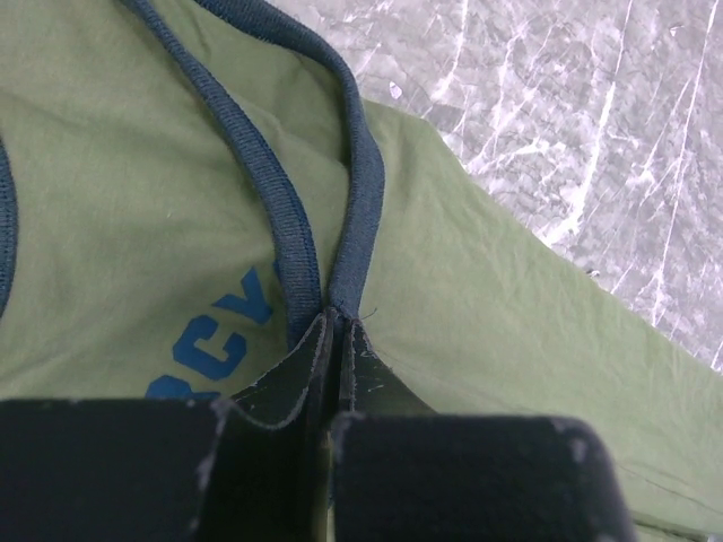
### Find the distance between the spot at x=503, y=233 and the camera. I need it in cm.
approx. 23.5 cm

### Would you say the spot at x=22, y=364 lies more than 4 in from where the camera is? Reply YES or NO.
YES

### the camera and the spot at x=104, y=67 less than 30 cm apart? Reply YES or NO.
YES

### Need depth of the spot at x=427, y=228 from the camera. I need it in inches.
approx. 8.2 in

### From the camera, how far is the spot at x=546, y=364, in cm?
approx. 25.4 cm

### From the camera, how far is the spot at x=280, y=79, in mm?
approx. 176 mm

